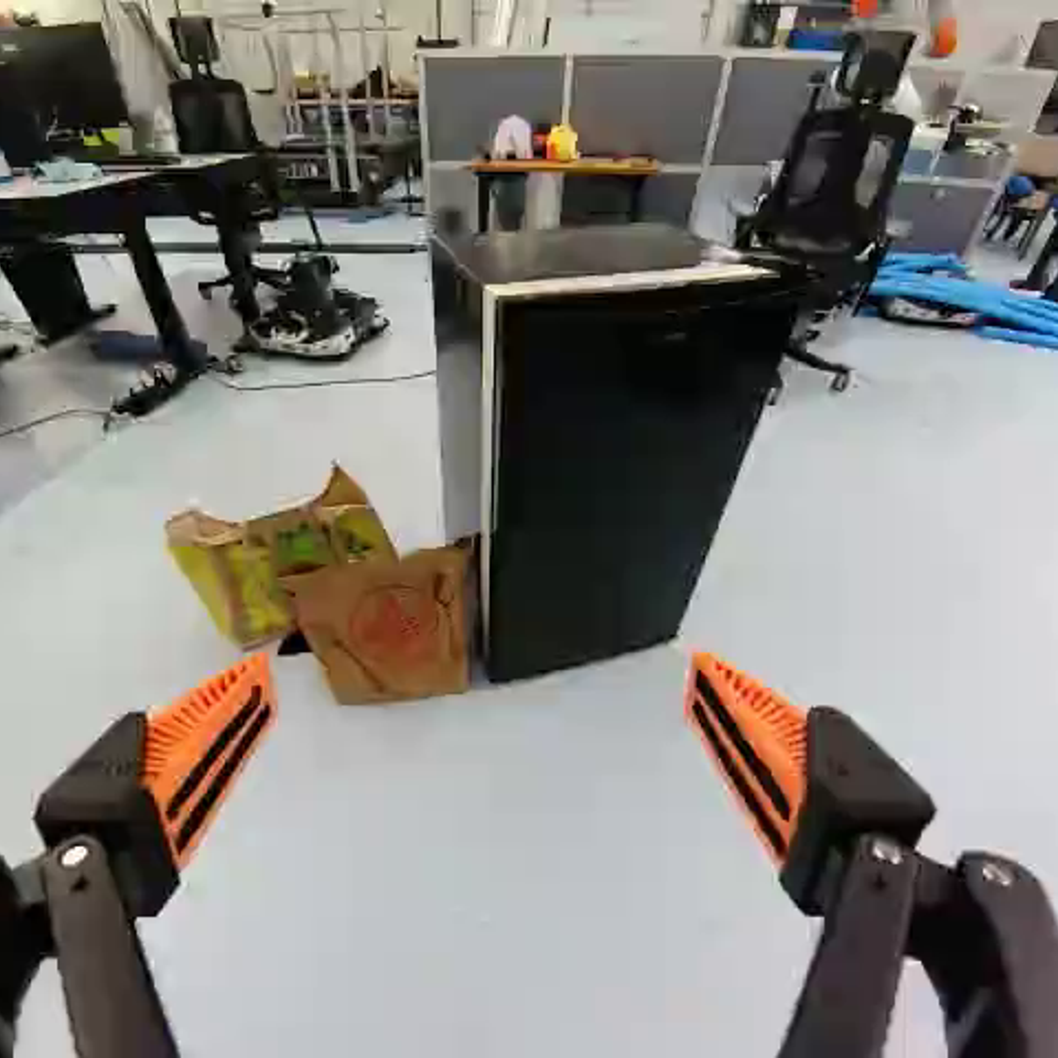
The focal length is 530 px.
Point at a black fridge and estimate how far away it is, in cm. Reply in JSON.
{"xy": [609, 362], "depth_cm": 70.8}
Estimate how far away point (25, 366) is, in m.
2.460
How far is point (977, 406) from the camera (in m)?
2.140
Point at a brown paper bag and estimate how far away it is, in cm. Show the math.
Pixel: (382, 627)
Edges: (310, 645), (468, 616)
Size in the image = √((468 - 310)² + (645 - 616)²) = 161 px
Physical size ≈ 30.9 cm
Depth = focal length × physical size / size in the image = 530 × 30.9 / 161 = 101.7 cm
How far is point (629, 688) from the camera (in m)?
1.124
